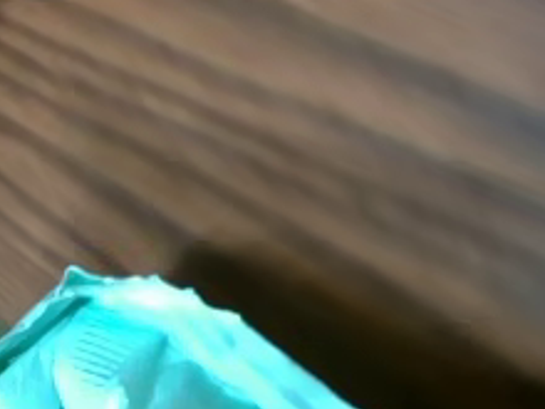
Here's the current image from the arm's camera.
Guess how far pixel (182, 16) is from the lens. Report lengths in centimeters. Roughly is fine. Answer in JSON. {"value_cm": 10}
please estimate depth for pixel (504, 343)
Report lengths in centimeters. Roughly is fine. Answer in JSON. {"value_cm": 8}
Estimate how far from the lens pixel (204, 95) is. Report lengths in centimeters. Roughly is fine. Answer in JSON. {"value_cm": 10}
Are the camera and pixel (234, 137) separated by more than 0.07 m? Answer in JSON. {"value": true}
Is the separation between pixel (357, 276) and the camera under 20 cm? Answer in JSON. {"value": true}
